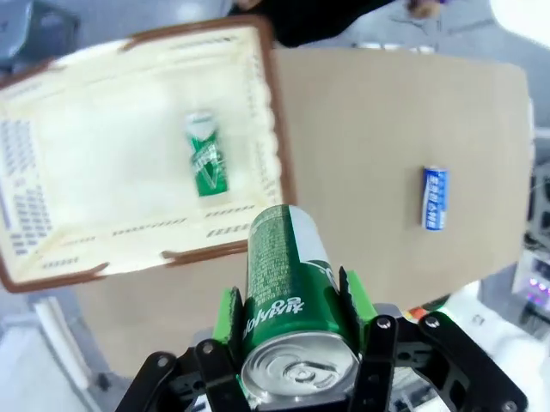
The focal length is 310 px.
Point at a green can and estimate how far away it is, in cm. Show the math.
Location: (201, 126)
Edges: (198, 111), (214, 194)
Span in pixels = sqrt((214 - 198)^2 + (194 - 111)^2) = 85 px
Physical span: about 12.8 cm
Depth = focal length * physical span / span in pixels = 310 * 12.8 / 85 = 46.7 cm
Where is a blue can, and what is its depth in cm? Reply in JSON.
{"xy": [436, 176], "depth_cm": 56.7}
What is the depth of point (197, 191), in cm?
50.5
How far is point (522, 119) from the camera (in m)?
0.645
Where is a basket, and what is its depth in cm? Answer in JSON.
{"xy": [100, 201], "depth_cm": 46.9}
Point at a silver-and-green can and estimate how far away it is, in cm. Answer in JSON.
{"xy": [298, 355], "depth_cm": 10.3}
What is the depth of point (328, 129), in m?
0.534
